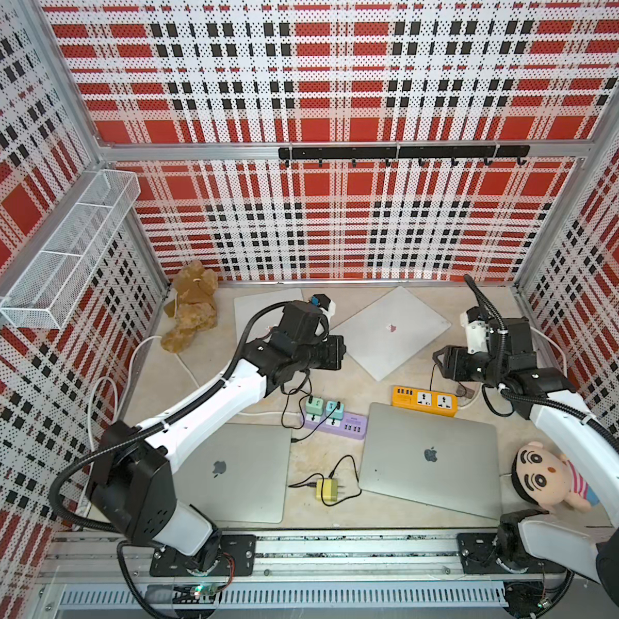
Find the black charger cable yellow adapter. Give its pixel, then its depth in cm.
(327, 489), 81.1 cm
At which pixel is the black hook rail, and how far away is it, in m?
(388, 153), 0.906 m
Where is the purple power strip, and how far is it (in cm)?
(353, 425), 89.3 cm
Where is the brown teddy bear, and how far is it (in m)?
(193, 307), 0.971 m
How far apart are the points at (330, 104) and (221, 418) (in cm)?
71.5
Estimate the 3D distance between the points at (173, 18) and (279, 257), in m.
0.640
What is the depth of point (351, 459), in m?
0.862
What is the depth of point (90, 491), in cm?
45.5
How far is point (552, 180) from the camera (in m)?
0.995
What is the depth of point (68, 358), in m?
0.828
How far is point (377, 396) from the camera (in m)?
0.982
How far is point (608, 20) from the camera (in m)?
0.736
